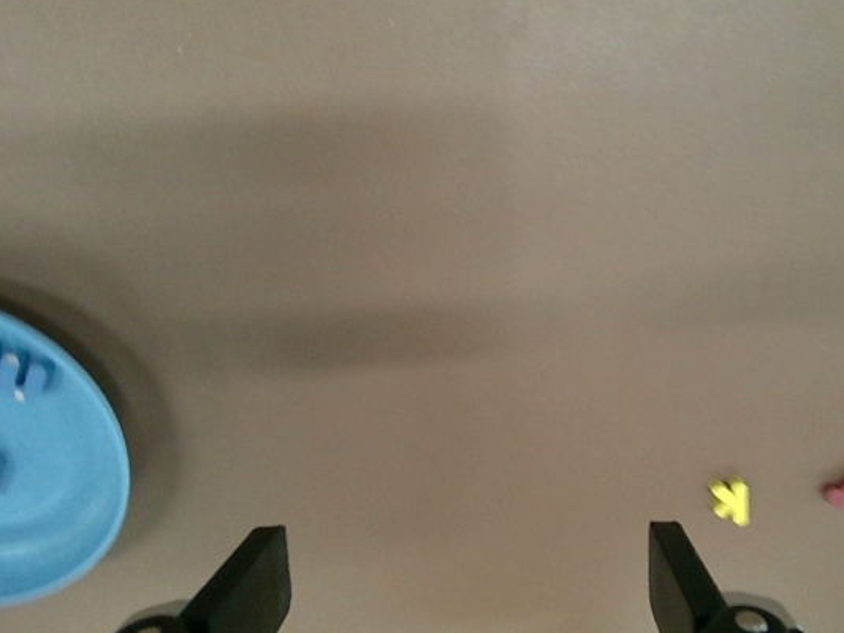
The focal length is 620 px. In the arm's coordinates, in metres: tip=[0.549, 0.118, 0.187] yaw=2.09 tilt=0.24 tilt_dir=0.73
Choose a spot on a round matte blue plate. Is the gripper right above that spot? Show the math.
Round matte blue plate: at (64, 458)
Spot straight below the gripper: (466, 300)
Error right in the image ~ -0.235 m
Error up in the image ~ -0.085 m
Image right, in the arm's axes = (cos(yaw), sin(yaw)) = (cos(2.09), sin(2.09)) = (-0.496, 0.868)
Image up, in the arm's axes = (-sin(yaw), cos(yaw)) = (-0.868, -0.496)
Move = error right * image right + error up * image up = -0.235 * (-0.496, 0.868) + (-0.085) * (-0.868, -0.496) = (0.190, -0.162) m
Target = tip + move = (0.549, 0.118) + (0.190, -0.162) = (0.739, -0.044) m
Length of the move = sqrt(0.190**2 + (-0.162)**2) = 0.250 m
Lined up (within 0.02 m)? 0.250 >= 0.02, so no
